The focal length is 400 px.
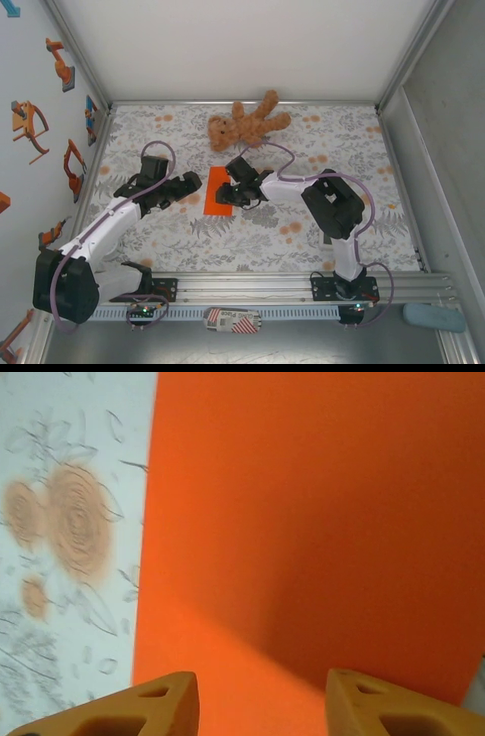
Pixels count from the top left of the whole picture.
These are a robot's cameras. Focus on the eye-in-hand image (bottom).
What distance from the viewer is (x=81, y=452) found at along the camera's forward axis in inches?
5.62

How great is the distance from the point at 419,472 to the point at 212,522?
56mm

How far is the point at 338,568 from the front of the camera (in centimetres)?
9.0

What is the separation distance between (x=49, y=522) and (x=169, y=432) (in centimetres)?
8.0

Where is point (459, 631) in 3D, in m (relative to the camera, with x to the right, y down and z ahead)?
(0.043, 0.016, 0.077)

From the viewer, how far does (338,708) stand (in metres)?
0.082

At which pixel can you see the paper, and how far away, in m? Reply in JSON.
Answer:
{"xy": [359, 486], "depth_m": 0.084}

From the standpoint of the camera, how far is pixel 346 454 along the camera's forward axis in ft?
0.276

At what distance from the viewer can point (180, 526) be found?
11.8 cm

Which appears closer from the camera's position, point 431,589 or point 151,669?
point 431,589

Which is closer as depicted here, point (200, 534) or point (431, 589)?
point (431, 589)

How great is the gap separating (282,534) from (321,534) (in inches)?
0.41

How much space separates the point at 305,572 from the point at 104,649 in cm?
10.0

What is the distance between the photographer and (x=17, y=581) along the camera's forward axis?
7.59 inches

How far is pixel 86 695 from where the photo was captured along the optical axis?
0.574ft

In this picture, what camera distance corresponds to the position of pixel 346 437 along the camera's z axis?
83 mm

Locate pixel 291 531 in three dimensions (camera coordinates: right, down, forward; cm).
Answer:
(1.2, -0.5, 9.6)

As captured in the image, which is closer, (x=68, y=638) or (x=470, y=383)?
(x=470, y=383)
